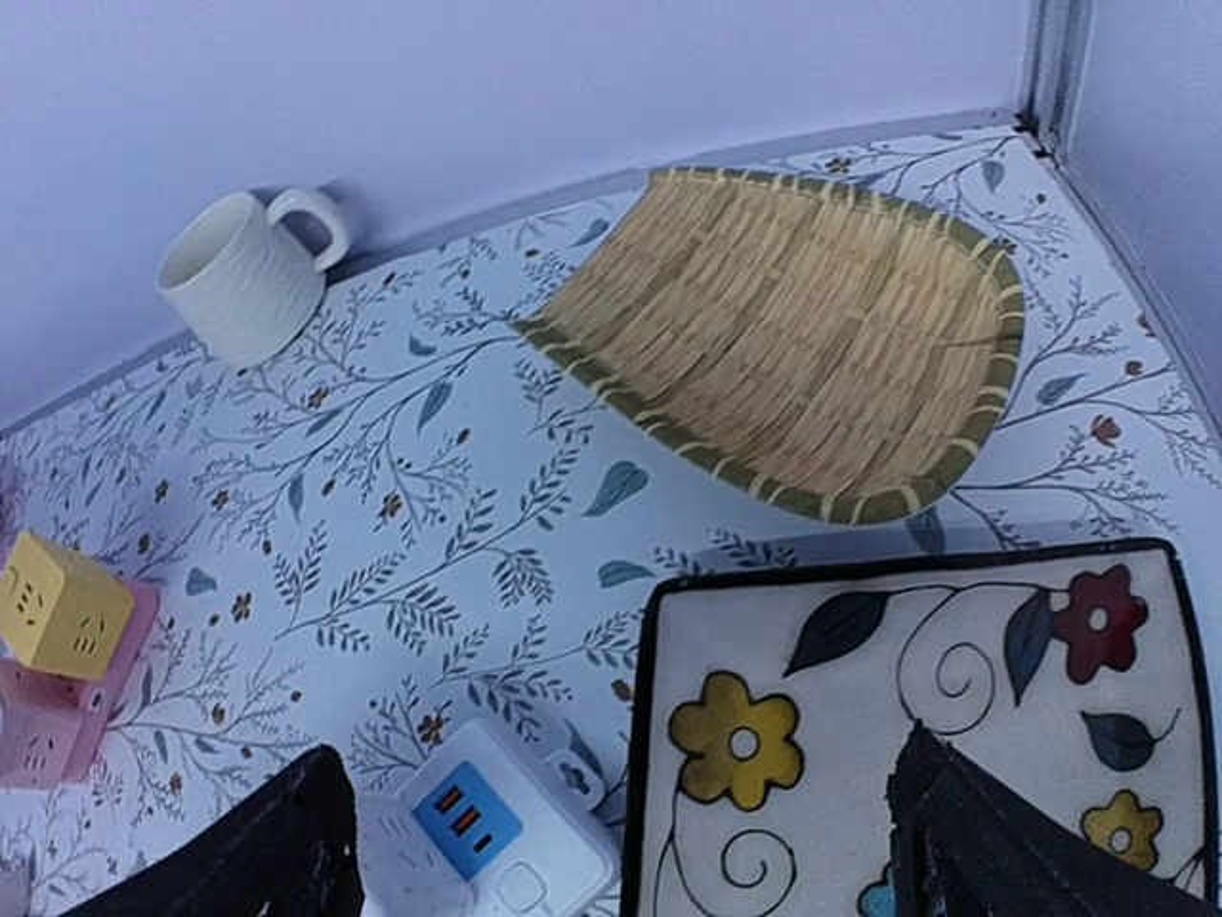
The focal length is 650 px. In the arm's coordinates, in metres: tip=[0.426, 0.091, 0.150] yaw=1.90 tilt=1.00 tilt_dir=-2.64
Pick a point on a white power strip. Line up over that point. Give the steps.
White power strip: at (485, 835)
Spot straight below the gripper: (723, 792)
Offset right in the image ≈ -0.079 m
Offset up in the image ≈ -0.015 m
Image right, in the arm's axes = (cos(yaw), sin(yaw)) = (cos(1.90), sin(1.90)) = (-0.323, 0.946)
Image up, in the arm's axes = (-sin(yaw), cos(yaw)) = (-0.946, -0.323)
Move = offset right × image right + offset up × image up = -0.079 × (-0.323, 0.946) + (-0.015) × (-0.946, -0.323) = (0.040, -0.070) m
Goal = tip + move = (0.426, 0.091) + (0.040, -0.070) = (0.466, 0.021) m
Distance to move = √(0.040² + (-0.070)²) = 0.081 m
Lined up before the move (within 0.02 m)? 0.081 ≥ 0.02, so no
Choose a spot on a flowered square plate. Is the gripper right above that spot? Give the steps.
Flowered square plate: at (1051, 660)
Spot straight below the gripper: (723, 792)
Offset right in the image ≈ 0.124 m
Offset up in the image ≈ 0.028 m
Image right, in the arm's axes = (cos(yaw), sin(yaw)) = (cos(1.90), sin(1.90)) = (-0.323, 0.946)
Image up, in the arm's axes = (-sin(yaw), cos(yaw)) = (-0.946, -0.323)
Move = offset right × image right + offset up × image up = 0.124 × (-0.323, 0.946) + 0.028 × (-0.946, -0.323) = (-0.067, 0.108) m
Goal = tip + move = (0.426, 0.091) + (-0.067, 0.108) = (0.359, 0.199) m
Distance to move = √((-0.067)² + 0.108²) = 0.127 m
Lined up (within 0.02 m)? 0.127 ≥ 0.02, so no
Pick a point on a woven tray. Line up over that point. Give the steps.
Woven tray: at (812, 335)
Spot straight below the gripper: (723, 792)
Offset right in the image ≈ 0.059 m
Offset up in the image ≈ 0.187 m
Image right, in the arm's axes = (cos(yaw), sin(yaw)) = (cos(1.90), sin(1.90)) = (-0.323, 0.946)
Image up, in the arm's axes = (-sin(yaw), cos(yaw)) = (-0.946, -0.323)
Move = offset right × image right + offset up × image up = 0.059 × (-0.323, 0.946) + 0.187 × (-0.946, -0.323) = (-0.196, -0.005) m
Goal = tip + move = (0.426, 0.091) + (-0.196, -0.005) = (0.230, 0.086) m
Distance to move = √((-0.196)² + (-0.005)²) = 0.196 m
Lined up before the move (within 0.02 m)? 0.196 ≥ 0.02, so no
